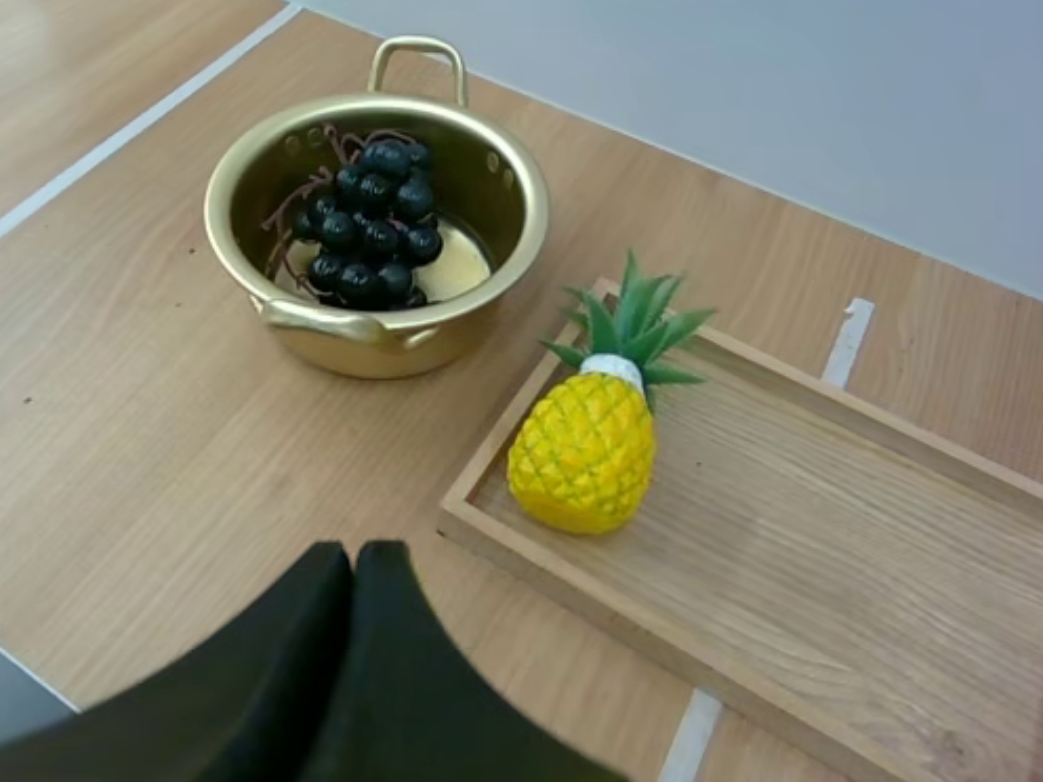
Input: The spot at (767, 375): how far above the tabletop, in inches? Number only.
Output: 0.7
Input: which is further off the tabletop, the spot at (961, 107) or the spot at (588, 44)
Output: spot at (961, 107)
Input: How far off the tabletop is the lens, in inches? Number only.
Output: 13.6
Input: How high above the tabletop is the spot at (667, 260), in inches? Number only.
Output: 0.0
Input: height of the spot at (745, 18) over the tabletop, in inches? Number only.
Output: 4.0
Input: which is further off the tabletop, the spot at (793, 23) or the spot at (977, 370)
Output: spot at (793, 23)
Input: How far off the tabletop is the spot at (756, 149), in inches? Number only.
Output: 0.9
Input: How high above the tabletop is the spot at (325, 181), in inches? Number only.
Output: 1.6
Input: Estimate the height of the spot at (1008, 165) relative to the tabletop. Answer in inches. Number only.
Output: 2.8
